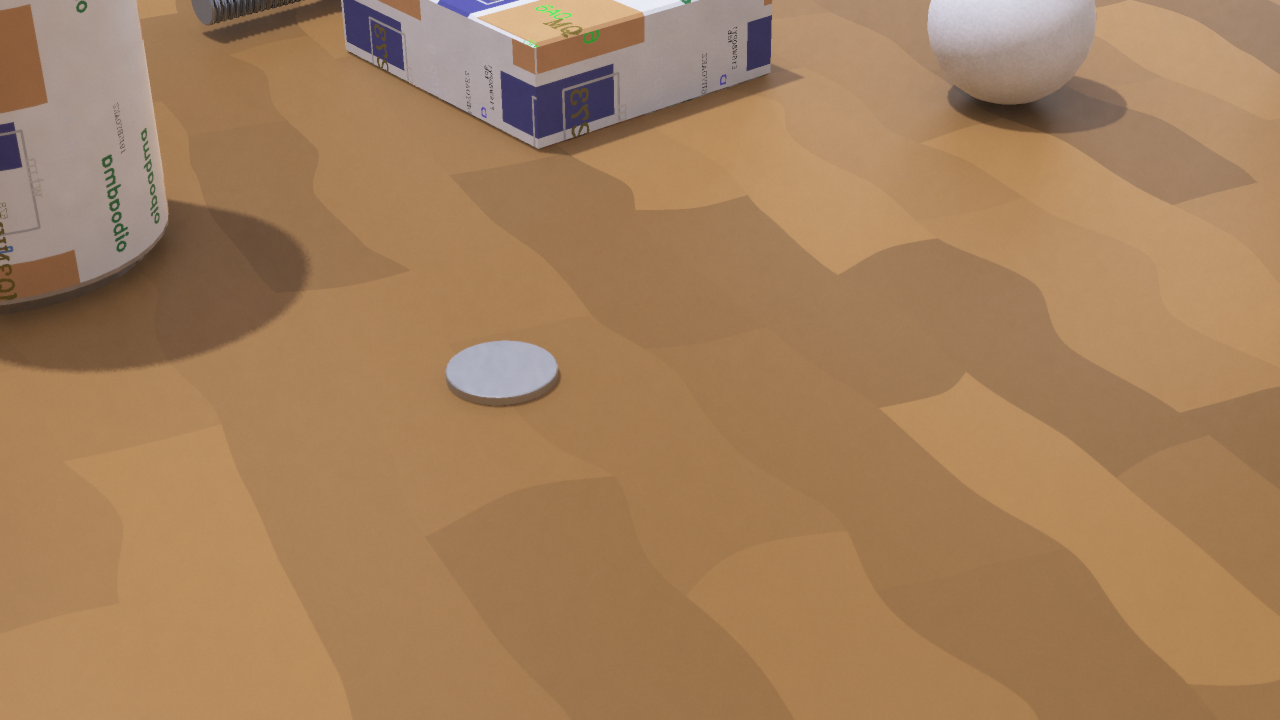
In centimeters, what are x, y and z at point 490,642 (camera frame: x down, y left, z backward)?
(4.2, 2.2, -28.1)

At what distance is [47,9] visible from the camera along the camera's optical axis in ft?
1.133

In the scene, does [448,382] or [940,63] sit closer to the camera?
[448,382]

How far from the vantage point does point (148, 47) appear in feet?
1.635

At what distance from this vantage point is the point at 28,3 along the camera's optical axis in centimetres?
34.2

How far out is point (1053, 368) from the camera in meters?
0.349

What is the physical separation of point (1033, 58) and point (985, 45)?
0.011 m

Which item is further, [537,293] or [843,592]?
[537,293]

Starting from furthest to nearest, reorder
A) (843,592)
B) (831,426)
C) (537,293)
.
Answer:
1. (537,293)
2. (831,426)
3. (843,592)

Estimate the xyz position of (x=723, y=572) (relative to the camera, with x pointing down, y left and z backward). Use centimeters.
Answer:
(3.3, -1.3, -29.5)

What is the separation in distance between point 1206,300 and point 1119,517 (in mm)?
81

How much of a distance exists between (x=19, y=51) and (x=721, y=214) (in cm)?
14.8

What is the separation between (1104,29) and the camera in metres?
0.503

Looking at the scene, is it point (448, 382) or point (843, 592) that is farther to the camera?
point (448, 382)

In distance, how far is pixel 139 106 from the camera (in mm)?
375

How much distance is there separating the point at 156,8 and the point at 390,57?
0.089 metres

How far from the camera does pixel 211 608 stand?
289 millimetres

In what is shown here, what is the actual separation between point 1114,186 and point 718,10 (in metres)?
0.105

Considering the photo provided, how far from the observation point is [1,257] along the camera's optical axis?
36.1 centimetres

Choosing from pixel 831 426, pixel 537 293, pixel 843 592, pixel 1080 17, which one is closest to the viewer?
pixel 843 592

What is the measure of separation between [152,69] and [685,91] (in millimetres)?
139

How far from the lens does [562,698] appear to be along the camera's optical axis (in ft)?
0.885

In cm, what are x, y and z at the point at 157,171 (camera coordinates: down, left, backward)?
(-3.9, 10.0, -38.8)
